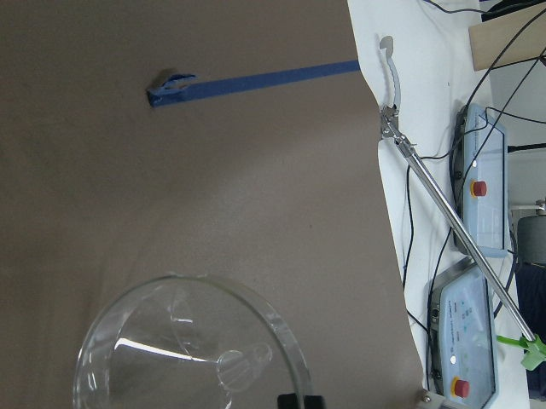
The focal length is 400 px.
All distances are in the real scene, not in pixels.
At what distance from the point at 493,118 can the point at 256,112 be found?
2.329 feet

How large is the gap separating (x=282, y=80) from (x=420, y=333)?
0.531 m

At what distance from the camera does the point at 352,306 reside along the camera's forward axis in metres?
0.362

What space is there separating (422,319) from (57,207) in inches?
24.56

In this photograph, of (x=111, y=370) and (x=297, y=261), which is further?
(x=297, y=261)

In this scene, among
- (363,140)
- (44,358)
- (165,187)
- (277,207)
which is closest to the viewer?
(44,358)

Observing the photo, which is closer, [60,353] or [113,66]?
[60,353]

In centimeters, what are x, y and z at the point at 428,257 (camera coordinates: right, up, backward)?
(27.0, -9.0, -68.7)

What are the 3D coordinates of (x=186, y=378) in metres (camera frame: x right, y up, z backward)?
(-0.049, -0.098, -0.224)

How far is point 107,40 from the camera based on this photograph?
0.710 feet

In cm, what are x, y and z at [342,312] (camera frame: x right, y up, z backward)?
(6.2, -9.4, -35.2)

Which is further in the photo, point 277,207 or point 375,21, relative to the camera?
point 375,21

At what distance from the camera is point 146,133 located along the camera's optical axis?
9.11 inches

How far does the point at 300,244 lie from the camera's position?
0.317 meters

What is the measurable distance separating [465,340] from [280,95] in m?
0.639

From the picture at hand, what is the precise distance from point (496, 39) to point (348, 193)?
0.681 m

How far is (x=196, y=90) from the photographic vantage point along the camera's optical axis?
0.254m

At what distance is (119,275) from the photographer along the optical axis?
0.219 m

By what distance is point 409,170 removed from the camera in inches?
25.34

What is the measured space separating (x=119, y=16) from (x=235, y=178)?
11.8 centimetres

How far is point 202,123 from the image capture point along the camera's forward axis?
0.844 ft

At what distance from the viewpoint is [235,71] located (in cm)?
27.6

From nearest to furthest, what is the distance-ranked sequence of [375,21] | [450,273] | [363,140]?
[363,140] → [375,21] → [450,273]
